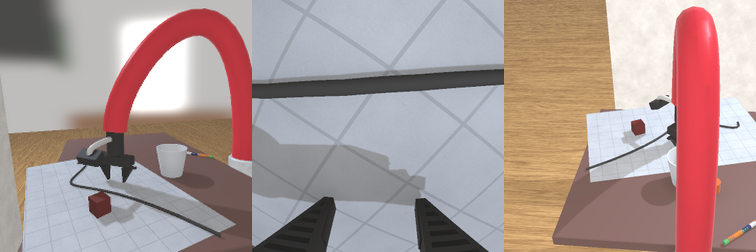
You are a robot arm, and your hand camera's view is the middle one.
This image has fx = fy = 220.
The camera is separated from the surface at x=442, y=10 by 0.07 m.
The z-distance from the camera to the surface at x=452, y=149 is 0.10 m.
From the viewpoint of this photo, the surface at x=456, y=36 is 0.08 m away.
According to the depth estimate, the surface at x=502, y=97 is 0.09 m from the camera.
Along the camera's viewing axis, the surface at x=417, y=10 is 0.08 m out.
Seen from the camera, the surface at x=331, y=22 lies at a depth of 0.08 m.
